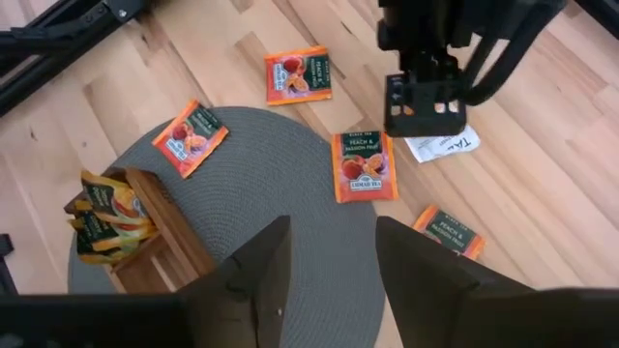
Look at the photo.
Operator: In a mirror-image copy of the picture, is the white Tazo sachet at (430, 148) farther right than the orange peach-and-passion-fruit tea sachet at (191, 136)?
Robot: no
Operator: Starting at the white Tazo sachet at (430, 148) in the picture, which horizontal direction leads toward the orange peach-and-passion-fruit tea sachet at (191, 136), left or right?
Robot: left
